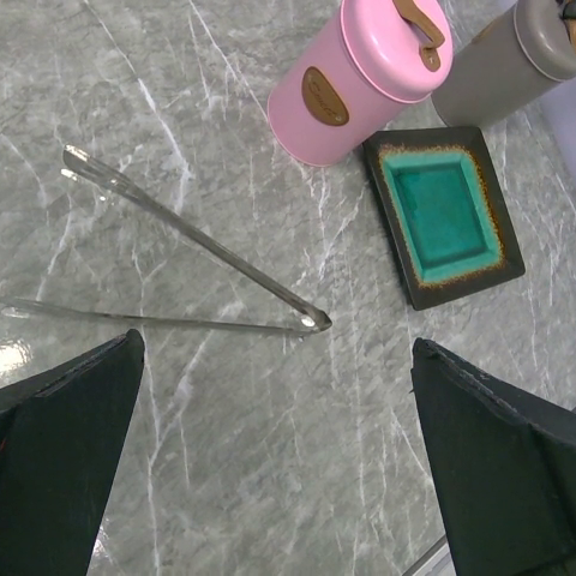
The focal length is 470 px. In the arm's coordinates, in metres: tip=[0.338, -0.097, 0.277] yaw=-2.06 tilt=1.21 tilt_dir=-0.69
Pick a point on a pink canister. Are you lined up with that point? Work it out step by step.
Pink canister: at (383, 53)
Spot straight below the gripper: (131, 392)
Offset right in the image ≈ 0.132 m
Offset up in the image ≈ 0.255 m
Image right, in the arm's axes = (cos(yaw), sin(yaw)) = (cos(-2.06), sin(-2.06)) = (-0.470, -0.883)
Image up, in the arm's axes = (-sin(yaw), cos(yaw)) = (0.883, -0.470)
Move = offset right × image right + offset up × image up = 0.132 × (-0.470, -0.883) + 0.255 × (0.883, -0.470) = (0.163, -0.236) m
New position = tip + move = (0.338, -0.097) + (0.163, -0.236) = (0.501, -0.333) m
Distance to move = √(0.163² + (-0.236)²) = 0.287 m
Lined up (within 0.02 m)? 0.287 ≥ 0.02, so no
